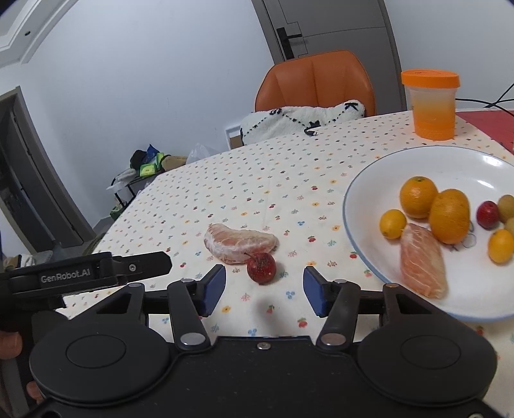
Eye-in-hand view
A tray lid slides in from the camera's right side. Which is hidden last: the red fruit near 261,267 or the peeled pomelo segment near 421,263?
Answer: the red fruit
Suppose the red fruit near 261,267 was accidentally set down in the orange-lidded cup's spot. To return it, should it go left or right in this view?
Answer: left
Considering only the peeled pomelo segment and the orange-lidded cup, is the orange-lidded cup in the foreground or the background?
Answer: the background
If an editor dragged the two together until they overlapped, respecting occlusion by depth, which of the peeled pomelo segment or the red fruit near 261,267 would stay fully visible?
Answer: the peeled pomelo segment
